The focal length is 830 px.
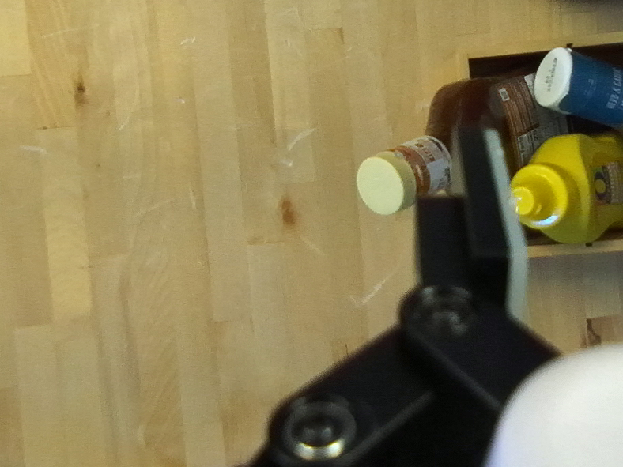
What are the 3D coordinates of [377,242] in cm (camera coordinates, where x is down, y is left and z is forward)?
(0.6, -5.1, 62.8)

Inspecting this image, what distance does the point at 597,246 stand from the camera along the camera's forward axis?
544 mm

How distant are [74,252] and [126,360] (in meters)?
0.088

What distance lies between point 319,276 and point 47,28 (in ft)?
0.883

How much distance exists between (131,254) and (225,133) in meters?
0.112

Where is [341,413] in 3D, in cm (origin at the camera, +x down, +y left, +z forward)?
(2.2, -0.4, 10.7)

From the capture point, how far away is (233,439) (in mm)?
643

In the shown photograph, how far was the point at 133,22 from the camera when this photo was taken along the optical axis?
0.610m

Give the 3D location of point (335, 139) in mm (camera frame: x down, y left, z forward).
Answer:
(-71, -19, 620)

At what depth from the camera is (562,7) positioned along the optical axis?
60.9cm

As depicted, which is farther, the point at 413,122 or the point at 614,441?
the point at 413,122

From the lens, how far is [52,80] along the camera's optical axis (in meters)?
0.614

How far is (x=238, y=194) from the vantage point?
2.046 ft

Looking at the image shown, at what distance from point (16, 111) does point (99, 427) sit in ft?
0.779

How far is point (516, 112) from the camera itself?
528 millimetres

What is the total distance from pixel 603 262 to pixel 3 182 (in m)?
0.450

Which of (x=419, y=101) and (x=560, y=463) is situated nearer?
(x=560, y=463)

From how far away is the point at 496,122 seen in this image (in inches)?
20.50

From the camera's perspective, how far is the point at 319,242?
62.8 centimetres

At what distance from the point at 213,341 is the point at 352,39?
24.7cm
